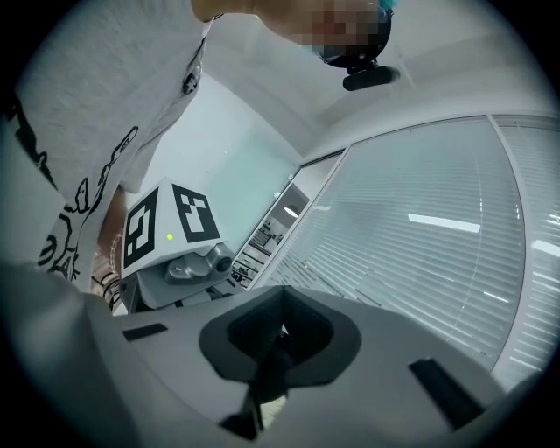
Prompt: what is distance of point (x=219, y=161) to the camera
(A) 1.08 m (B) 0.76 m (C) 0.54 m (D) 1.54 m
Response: D

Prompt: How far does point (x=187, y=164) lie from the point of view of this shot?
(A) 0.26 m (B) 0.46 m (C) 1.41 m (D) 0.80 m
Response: C

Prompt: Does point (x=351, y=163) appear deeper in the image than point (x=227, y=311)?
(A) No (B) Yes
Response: B

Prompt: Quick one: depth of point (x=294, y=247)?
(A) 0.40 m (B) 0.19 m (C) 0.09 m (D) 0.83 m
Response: D

